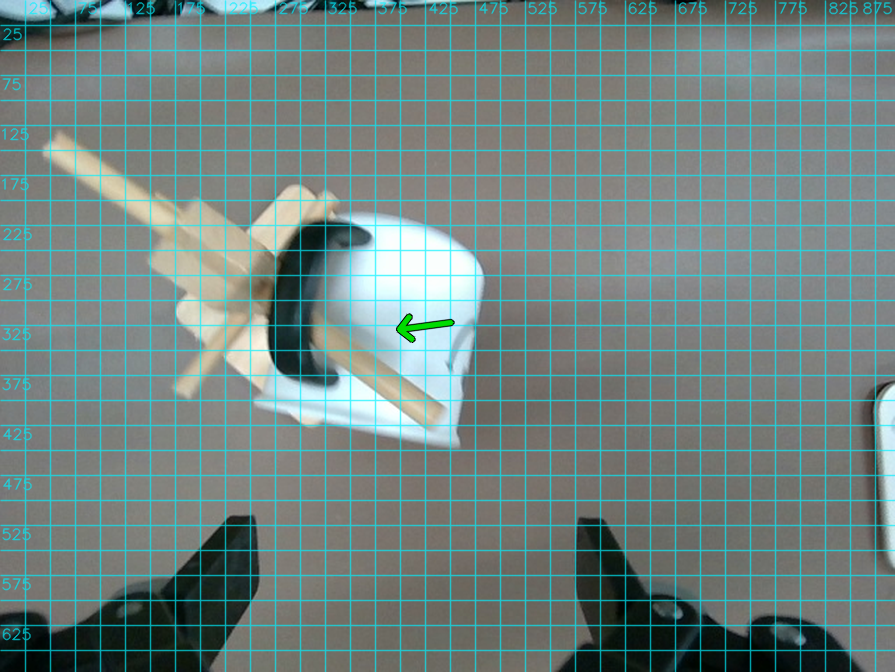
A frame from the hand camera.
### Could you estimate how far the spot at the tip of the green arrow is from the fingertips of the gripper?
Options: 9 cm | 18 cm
9 cm

